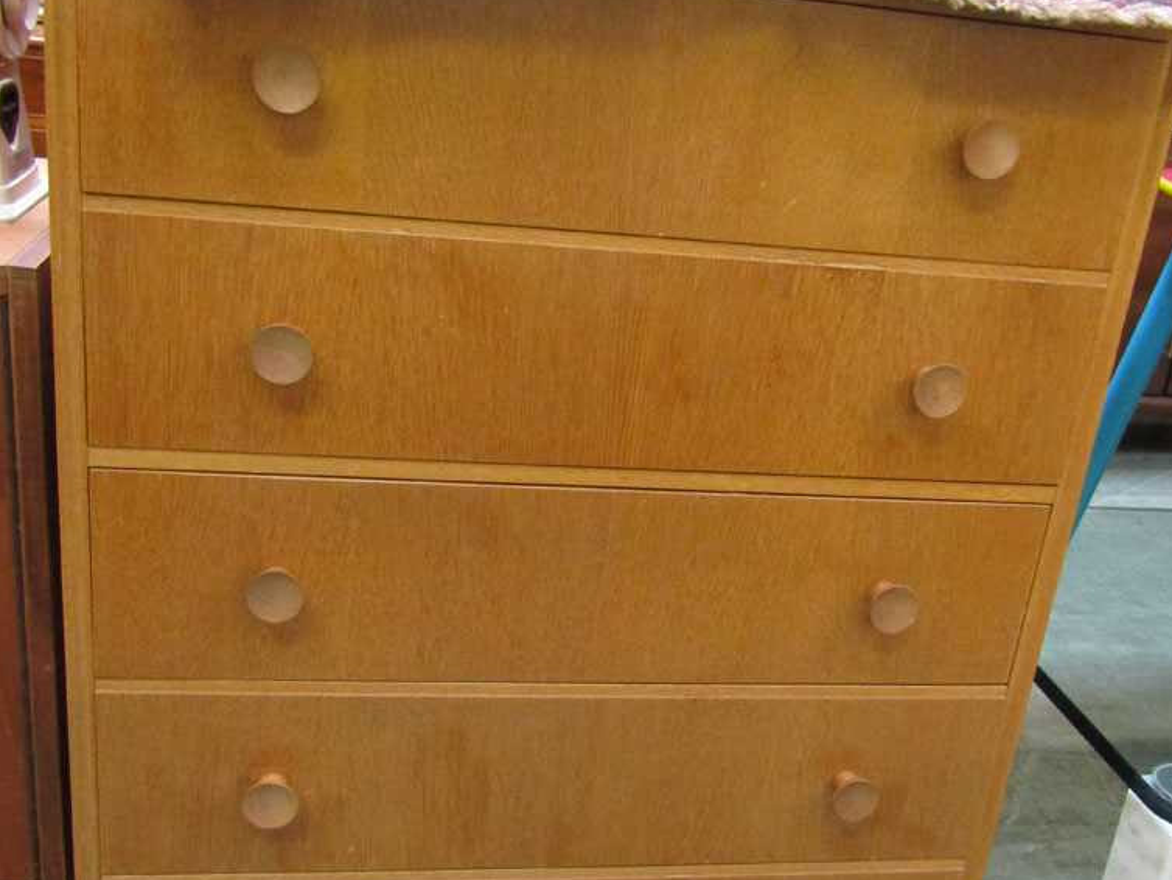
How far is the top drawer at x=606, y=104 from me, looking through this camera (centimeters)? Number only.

116.6

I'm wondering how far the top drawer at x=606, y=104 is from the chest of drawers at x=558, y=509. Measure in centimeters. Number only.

32.4

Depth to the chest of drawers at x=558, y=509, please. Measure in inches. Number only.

50.3

